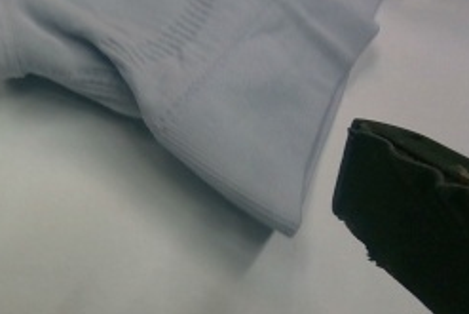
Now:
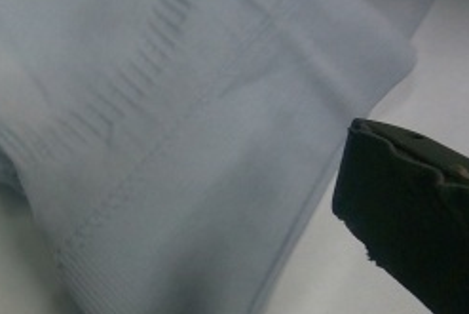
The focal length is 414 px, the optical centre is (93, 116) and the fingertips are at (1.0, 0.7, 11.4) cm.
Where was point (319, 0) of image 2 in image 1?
out of view
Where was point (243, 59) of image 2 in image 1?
[261, 18]
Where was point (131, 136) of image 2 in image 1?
[195, 55]
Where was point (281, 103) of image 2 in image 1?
[294, 48]
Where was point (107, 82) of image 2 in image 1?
[168, 27]
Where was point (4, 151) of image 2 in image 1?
[109, 55]
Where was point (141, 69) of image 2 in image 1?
[190, 20]
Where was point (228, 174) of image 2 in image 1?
[268, 86]
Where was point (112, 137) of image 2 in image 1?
[183, 54]
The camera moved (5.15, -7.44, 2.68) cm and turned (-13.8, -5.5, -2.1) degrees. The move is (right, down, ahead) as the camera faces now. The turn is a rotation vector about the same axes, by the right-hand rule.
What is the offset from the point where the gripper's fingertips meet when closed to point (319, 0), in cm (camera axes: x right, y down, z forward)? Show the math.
Match in image 1: out of view, so can't triangulate
Estimated depth ~ 17.5 cm
Right of the camera = (x - centre x) * depth / focal length = (319 - 93) * 17.5 / 414 = 9.6 cm
Down from the camera = (y - centre y) * depth / focal length = (0 - 116) * 17.5 / 414 = -4.9 cm
Offset = (right, down, depth) - fingertips = (9.6, -4.9, 17.5) - (1.0, 0.7, 11.4) = (8.6, -5.6, 6.1) cm
Would the fingertips close on that exact spot? no
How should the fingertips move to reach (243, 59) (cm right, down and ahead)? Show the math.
Match in image 1: (261, 18)
Lens distortion: small
Corrected for the turn = (261, 18) rotated by (13.8, 5.5, 2.1) degrees = (334, -96)
Parallax in y = -96 - 59 = -155 px
Pixels from centre = -96 - 116 = -212 px
Depth = (focal length * move down - pixels from centre * move ahead) / parallax = (414 * (-7.44) - (-212) * 2.68) / (-155) = (-3080.16 - (-568.16)) / (-155) = -2512 / (-155) = 16.2 cm
Right of the camera = (x - centre x) * depth / focal length = (243 - 93) * 16.2 / 414 = 5.9 cm
Down from the camera = (y - centre y) * depth / focal length = (59 - 116) * 16.2 / 414 = -2.2 cm
Offset = (right, down, depth) - fingertips = (5.9, -2.2, 16.2) - (1.0, 0.7, 11.4) = (4.9, -2.9, 4.8) cm
Would the fingertips close on that exact spot? no
